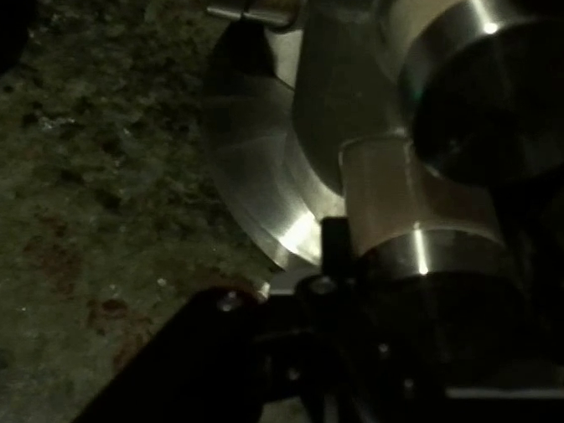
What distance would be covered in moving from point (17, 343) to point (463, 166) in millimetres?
168

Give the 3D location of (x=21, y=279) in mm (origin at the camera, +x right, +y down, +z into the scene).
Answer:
(-96, 25, 233)

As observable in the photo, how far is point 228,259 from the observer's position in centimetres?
24.5

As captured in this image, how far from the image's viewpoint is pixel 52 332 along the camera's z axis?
22.4cm

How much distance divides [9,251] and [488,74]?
0.634 ft

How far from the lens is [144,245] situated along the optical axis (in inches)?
9.66

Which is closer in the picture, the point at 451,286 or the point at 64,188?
the point at 451,286

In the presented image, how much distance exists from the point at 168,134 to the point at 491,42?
187 millimetres

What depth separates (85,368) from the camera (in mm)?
218

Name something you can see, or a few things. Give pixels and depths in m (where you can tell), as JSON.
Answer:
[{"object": "glass jar", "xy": [416, 193]}, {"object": "holder", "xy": [269, 167], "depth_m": 0.229}]

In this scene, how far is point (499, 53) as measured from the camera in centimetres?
11.2

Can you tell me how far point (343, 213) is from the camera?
0.683ft

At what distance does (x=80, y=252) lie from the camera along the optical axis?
0.791 feet

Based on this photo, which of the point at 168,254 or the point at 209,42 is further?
the point at 209,42

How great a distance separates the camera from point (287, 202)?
224 millimetres

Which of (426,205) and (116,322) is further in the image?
(116,322)

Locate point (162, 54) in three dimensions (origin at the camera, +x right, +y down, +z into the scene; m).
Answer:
(-0.058, -0.077, 0.302)
